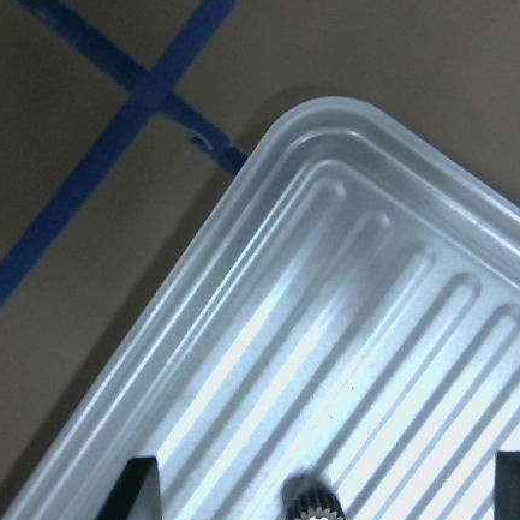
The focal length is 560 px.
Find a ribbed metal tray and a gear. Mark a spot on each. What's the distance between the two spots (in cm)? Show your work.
Ribbed metal tray: at (366, 326), depth ≈ 20.1 cm
Gear: at (316, 519), depth ≈ 19.6 cm
Difference in the image plane ≈ 7.0 cm
Depth difference = 20.1 − 19.6 = 0.5 cm
Straight-line distance = √(difference in the image plane² + depth difference²) = √(7.0² + 0.5²) = 7.0 cm
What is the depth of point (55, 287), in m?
0.20
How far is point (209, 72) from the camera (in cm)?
19.3
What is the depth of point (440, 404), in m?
0.20
